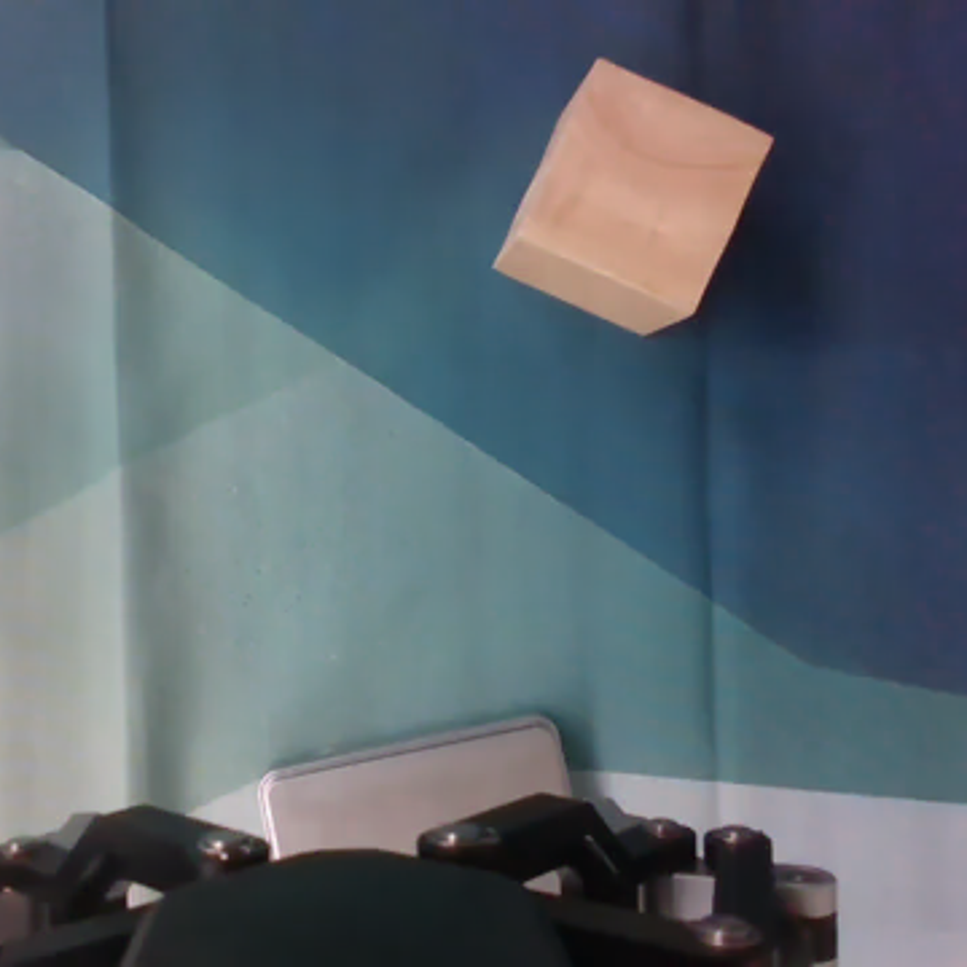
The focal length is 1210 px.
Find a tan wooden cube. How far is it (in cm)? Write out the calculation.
Position in the image: (646, 173)
Opposite edges: (543, 161), (724, 243)
Size in the image = √((724 - 543)² + (243 - 161)²) = 199 px
Actual size ≈ 6.0 cm
Distance from the camera = focal length · actual size / size in the image = 1210 · 6.0 / 199 = 36.5 cm
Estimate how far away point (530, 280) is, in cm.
41.7
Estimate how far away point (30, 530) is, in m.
0.423
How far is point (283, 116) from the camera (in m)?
0.424
